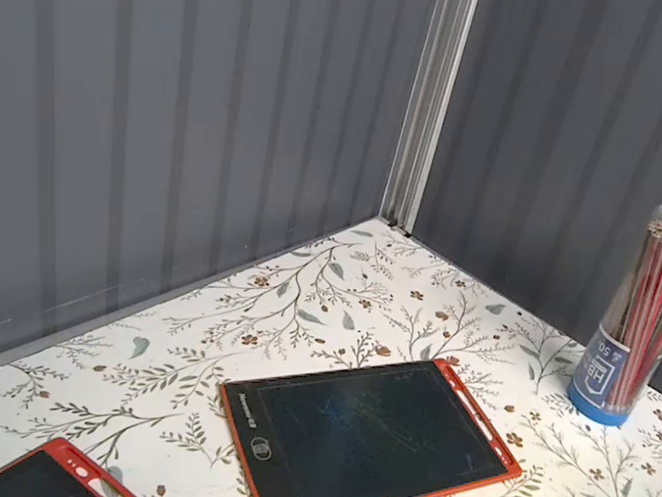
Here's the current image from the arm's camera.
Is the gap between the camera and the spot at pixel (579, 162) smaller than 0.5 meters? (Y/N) N
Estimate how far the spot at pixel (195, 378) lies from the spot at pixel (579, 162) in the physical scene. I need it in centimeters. 48.6 centimeters
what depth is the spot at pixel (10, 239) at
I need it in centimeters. Somewhere near 50.4 centimeters.
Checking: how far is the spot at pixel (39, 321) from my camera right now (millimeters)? Roughly 555 millimeters.
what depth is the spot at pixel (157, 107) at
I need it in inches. It's about 21.4 inches away.
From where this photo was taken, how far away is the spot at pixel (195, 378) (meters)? Roughly 0.527 meters.
